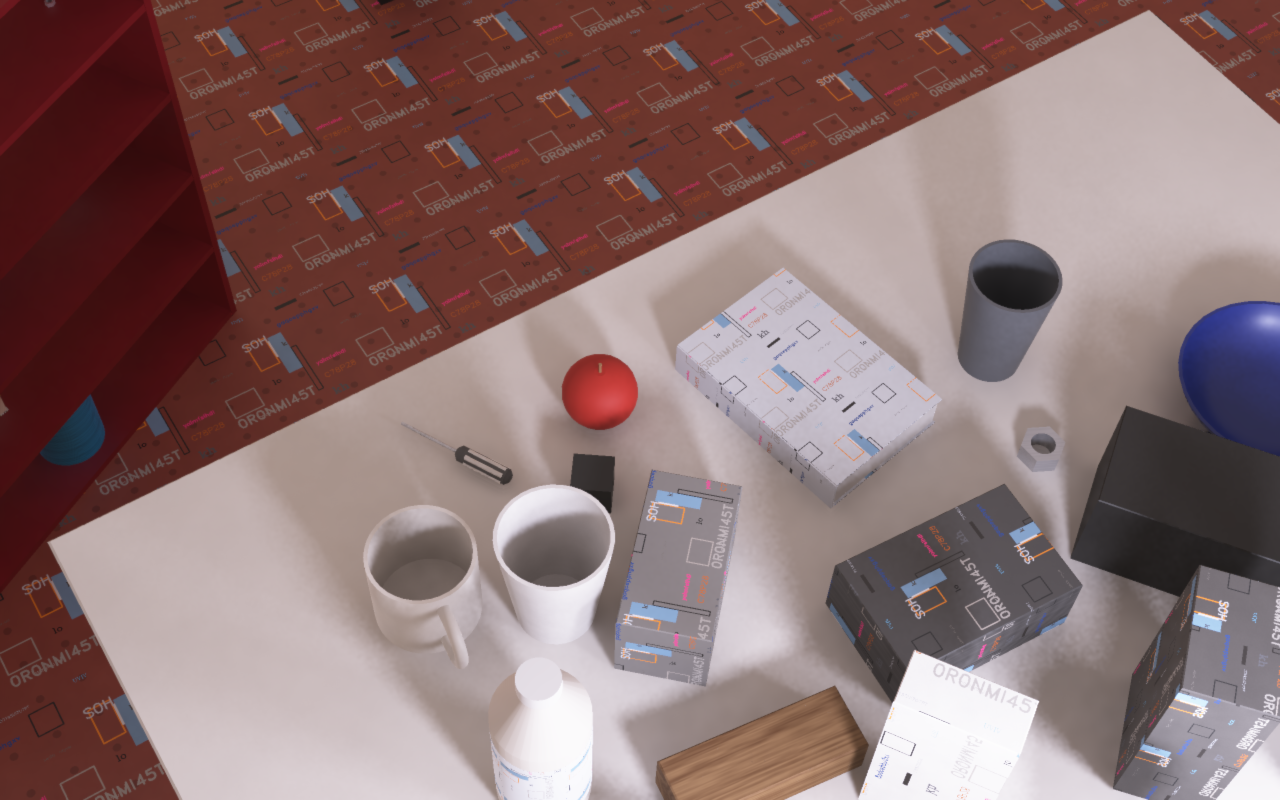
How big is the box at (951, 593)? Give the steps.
True size ≈ 16.5 cm
Opposite edges: (852, 643), (1050, 544)
Size in pixels = √((1050 - 852)² + (643 - 544)²) = 221 px
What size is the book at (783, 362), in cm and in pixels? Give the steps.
True size ≈ 18.6 cm
Opposite edges: (725, 310), (891, 458)
Size in pixels = √((891 - 725)² + (458 - 310)²) = 222 px
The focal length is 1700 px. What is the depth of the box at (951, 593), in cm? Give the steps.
Depth = focal length · true size / size in pixels = 1700 · 16.5 / 221 = 126.9 cm
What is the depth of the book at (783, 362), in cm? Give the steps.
Depth = focal length · true size / size in pixels = 1700 · 18.6 / 222 = 142.4 cm
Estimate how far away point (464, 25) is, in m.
2.650
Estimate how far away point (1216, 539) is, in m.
1.246
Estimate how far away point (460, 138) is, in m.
2.516
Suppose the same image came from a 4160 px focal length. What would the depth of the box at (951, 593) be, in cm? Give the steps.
Depth = focal length · true size / size in pixels = 4160 · 16.5 / 221 = 310.6 cm
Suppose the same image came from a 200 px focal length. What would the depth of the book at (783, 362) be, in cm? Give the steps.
Depth = focal length · true size / size in pixels = 200 · 18.6 / 222 = 16.8 cm
